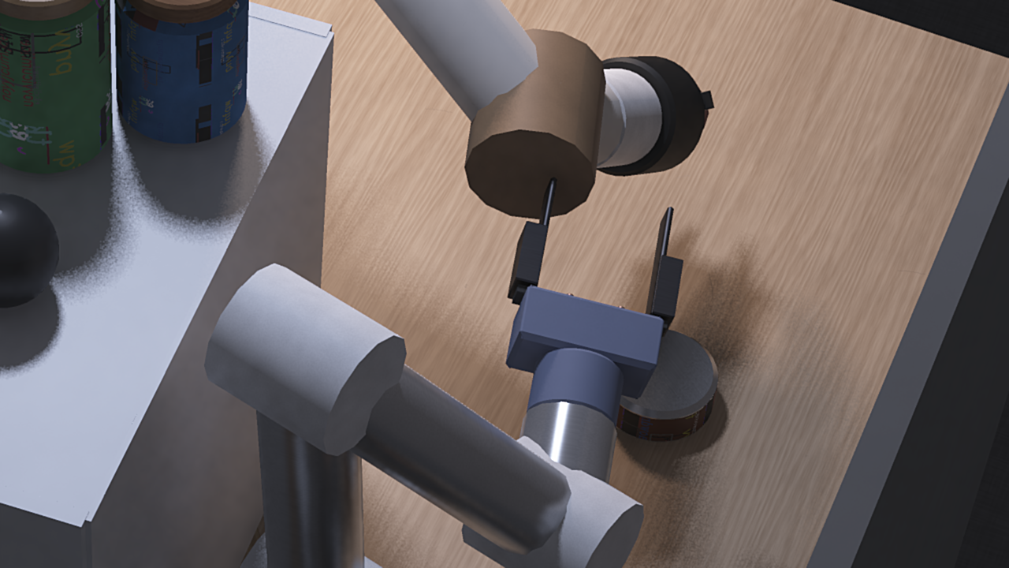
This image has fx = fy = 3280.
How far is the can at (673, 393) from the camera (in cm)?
244.5
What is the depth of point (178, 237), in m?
1.956
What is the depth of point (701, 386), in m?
2.353
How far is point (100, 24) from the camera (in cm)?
190.9
